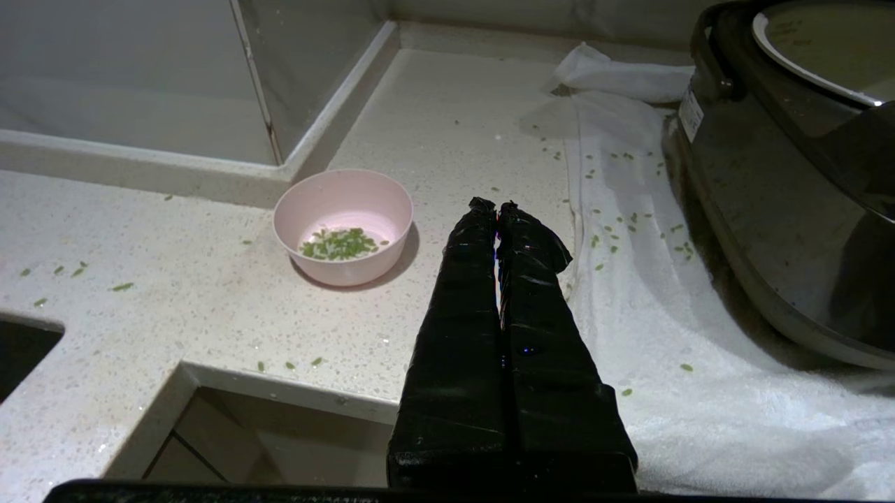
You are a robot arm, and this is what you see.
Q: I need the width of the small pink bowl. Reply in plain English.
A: The small pink bowl has a width of 11.8 centimetres.
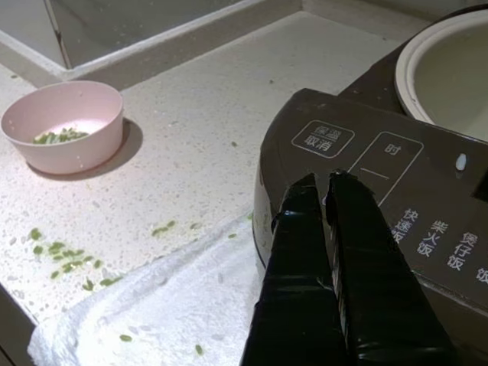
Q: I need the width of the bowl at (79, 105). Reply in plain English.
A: The bowl at (79, 105) has a width of 12.2 centimetres.
